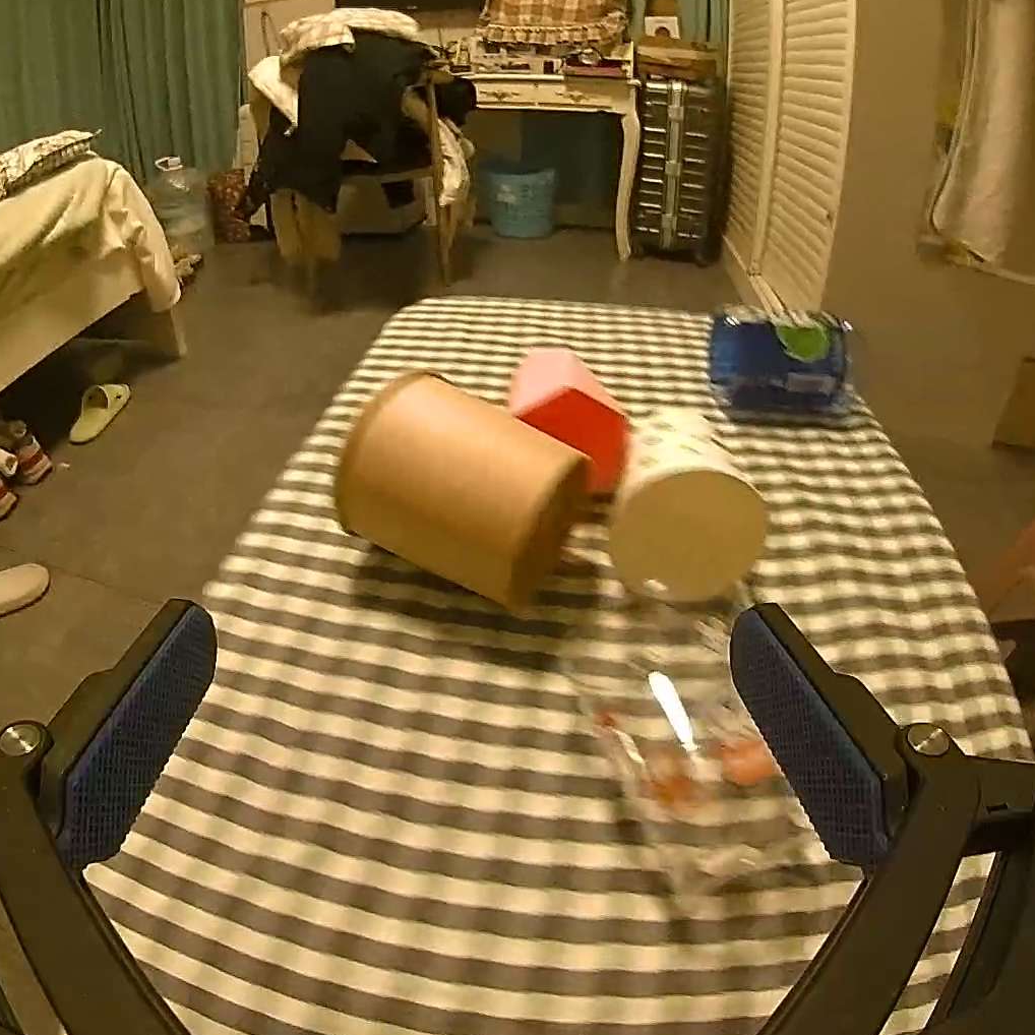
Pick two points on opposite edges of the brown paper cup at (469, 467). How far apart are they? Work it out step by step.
True span ≈ 7.5 cm
Edge pixels: (418, 566), (500, 409)
Span in the image = √((500 - 418)² + (566 - 409)²) = 177 px
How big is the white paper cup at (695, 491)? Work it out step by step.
True span ≈ 7.8 cm
Edge pixels: (669, 599), (711, 432)
Span in the image = √((711 - 669)² + (599 - 432)²) = 172 px
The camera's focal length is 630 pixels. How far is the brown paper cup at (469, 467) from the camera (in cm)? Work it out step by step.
Depth = focal length · true span / span in the image = 630 · 7.5 / 177 = 26.7 cm
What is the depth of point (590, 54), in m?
2.042
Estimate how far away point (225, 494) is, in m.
1.156
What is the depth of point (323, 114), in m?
1.461
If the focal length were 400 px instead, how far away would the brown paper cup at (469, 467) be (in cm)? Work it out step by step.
Depth = focal length · true span / span in the image = 400 · 7.5 / 177 = 16.9 cm
